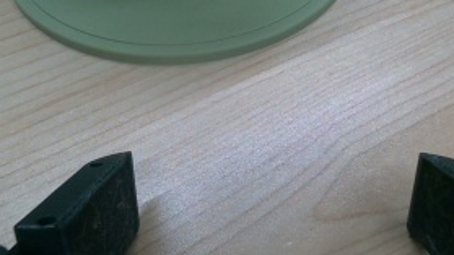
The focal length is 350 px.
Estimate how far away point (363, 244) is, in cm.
9.9
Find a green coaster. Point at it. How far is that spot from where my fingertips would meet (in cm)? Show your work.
Where the fingertips would meet: pixel (267, 177), depth ≈ 11.4 cm
Green coaster: pixel (178, 8), depth ≈ 13.9 cm
Ahead = object depth − fingertip depth = 13.9 − 11.4 = 2.5 cm
Right of the fingertips ≈ -3.3 cm
Down from the fingertips ≈ -6.5 cm
Distance = √(ahead² + right² + down²) = √(2.5² + (-3.3)² + (-6.5)²) = 7.7 cm
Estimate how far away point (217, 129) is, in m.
0.117
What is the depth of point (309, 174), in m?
0.110
